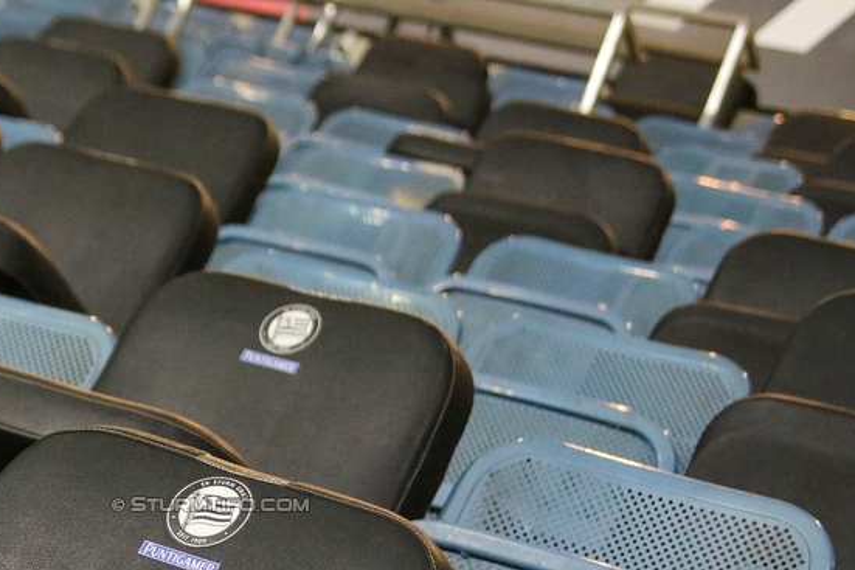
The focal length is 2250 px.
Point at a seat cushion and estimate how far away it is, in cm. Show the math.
Pixel: (301, 385)
Opposite edges: (128, 330), (460, 432)
Size in the image = √((460 − 128)² + (432 − 330)²) = 347 px
Actual size ≈ 41.6 cm
Depth = focal length × actual size ÷ size in the image = 2250 × 41.6 ÷ 347 = 269.7 cm
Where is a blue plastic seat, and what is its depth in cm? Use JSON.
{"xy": [668, 545], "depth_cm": 262.7}
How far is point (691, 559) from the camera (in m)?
2.61
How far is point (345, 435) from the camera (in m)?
2.65
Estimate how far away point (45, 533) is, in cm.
216.8
